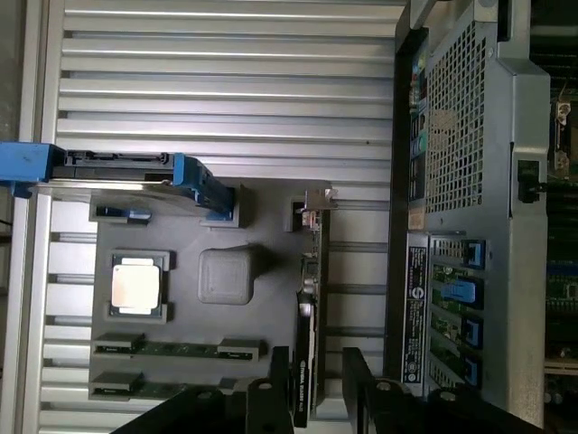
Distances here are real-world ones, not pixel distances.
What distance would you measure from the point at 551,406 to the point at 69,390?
0.432 metres

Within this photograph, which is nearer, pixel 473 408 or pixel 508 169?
pixel 473 408

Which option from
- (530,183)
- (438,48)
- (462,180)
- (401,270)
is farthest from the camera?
(401,270)

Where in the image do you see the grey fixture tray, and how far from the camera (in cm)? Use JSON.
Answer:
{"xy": [265, 312], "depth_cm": 32.8}

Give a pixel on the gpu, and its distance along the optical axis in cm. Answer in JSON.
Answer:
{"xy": [308, 334], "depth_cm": 25.2}

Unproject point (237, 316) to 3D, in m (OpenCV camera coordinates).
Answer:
(-0.046, 0.087, 0.328)

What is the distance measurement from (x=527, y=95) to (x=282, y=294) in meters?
0.239

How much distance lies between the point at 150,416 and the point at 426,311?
278mm

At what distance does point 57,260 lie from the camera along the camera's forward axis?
1.115ft

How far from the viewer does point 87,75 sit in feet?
1.153

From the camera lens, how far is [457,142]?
225mm

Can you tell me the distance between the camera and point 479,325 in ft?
0.590

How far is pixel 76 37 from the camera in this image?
1.171 ft

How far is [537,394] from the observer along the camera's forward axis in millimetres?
157

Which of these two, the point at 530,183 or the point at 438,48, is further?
the point at 438,48

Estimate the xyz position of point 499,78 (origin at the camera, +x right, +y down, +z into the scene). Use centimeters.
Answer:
(10.6, -7.1, 17.5)

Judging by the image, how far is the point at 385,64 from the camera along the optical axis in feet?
1.122

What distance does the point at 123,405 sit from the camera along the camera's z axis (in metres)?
0.333

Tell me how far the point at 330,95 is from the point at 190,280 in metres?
0.221

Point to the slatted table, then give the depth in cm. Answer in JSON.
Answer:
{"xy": [225, 71], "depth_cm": 34.6}
